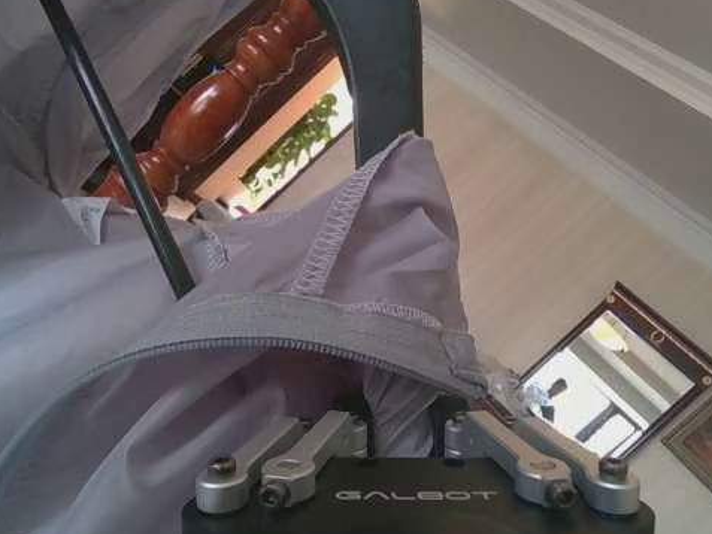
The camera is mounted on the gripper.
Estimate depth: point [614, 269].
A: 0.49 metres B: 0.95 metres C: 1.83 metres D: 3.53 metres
D
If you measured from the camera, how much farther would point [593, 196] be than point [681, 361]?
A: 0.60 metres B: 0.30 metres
A
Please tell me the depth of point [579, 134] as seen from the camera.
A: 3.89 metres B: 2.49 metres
A
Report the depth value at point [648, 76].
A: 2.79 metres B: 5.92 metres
A
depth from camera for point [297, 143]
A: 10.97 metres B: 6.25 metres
B
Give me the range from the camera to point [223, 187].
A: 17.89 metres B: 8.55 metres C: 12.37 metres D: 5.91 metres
D
